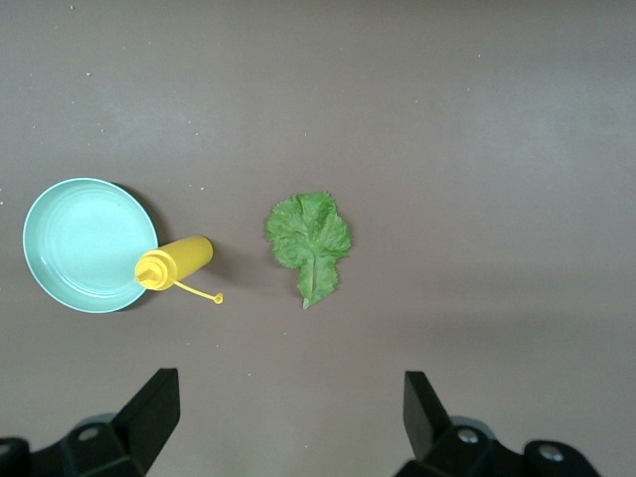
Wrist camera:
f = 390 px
Q: The spot at pixel (65, 122) is how far from the spot at pixel (276, 132)? Answer in centimetres. Return JSON.
A: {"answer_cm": 30.7}
Q: What's the distance to the spot at pixel (553, 429) from the camera position? Answer in centimetres. Return JSON.
A: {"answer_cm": 59.5}
Q: How far is the spot at pixel (395, 183) from where the picture was taken? Answer in centimetres. Return JSON.
A: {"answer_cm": 54.7}
Q: At what distance from the camera does the spot at pixel (276, 132) appear? Answer in centimetres. Return JSON.
A: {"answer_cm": 54.1}
Q: How far is the spot at pixel (564, 159) from me, looking through this camera? Answer in centimetres. Return JSON.
A: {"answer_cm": 53.5}
